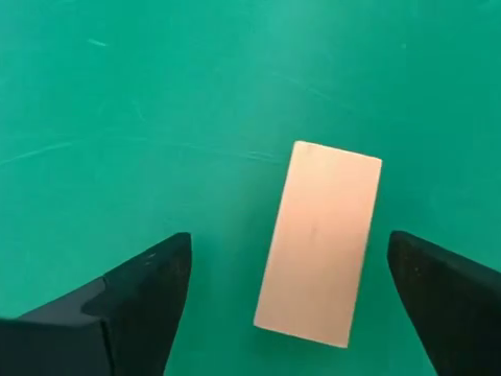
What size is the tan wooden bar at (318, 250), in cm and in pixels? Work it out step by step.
Physical size ≈ 5.8 cm
Edges: (299, 337), (341, 150)
Size in pixels = √((341 − 299)² + (337 − 150)²) = 192 px
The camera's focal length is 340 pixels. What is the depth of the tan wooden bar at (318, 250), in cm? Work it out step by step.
Distance = focal length × physical size ÷ size in pixels = 340 × 5.8 ÷ 192 = 10.3 cm
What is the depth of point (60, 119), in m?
0.129
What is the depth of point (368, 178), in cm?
10.4
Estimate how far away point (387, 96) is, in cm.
13.0
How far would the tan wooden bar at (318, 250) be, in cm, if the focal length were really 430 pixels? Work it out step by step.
Distance = focal length × physical size ÷ size in pixels = 430 × 5.8 ÷ 192 = 13.0 cm
